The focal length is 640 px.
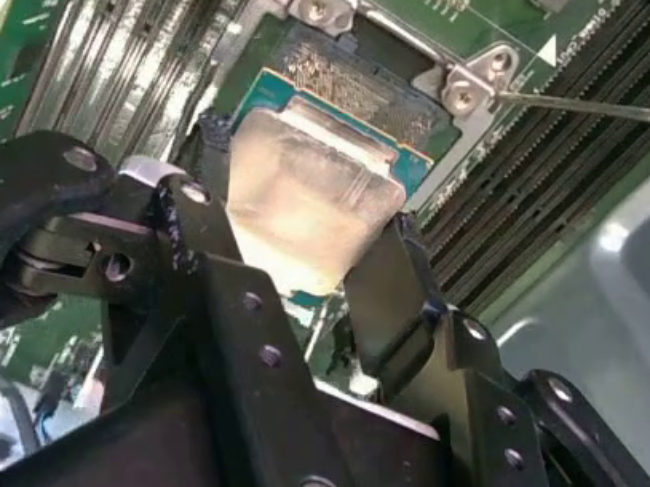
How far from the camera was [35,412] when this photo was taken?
22.4 cm

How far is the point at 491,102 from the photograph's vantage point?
17.7cm

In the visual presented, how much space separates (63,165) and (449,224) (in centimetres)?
13.0

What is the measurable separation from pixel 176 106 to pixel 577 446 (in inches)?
4.97

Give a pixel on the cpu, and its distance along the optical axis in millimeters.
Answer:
(315, 195), 145 millimeters

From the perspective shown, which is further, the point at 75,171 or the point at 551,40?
the point at 551,40

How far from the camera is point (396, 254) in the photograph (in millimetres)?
145

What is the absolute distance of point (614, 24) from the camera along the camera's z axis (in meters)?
0.17

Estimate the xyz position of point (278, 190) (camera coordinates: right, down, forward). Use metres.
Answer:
(-0.011, -0.012, 0.144)

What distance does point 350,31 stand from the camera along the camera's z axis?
0.16 meters

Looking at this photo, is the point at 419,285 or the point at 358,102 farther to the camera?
the point at 358,102

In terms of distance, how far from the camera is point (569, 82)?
17.8 cm

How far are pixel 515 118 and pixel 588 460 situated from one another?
107 millimetres

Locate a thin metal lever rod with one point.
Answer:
(631,109)

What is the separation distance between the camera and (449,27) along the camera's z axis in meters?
0.17

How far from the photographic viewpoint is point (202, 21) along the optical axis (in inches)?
6.29

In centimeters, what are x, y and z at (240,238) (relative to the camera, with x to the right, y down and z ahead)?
(-2.0, -0.1, 14.9)

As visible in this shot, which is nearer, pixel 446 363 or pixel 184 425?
pixel 184 425
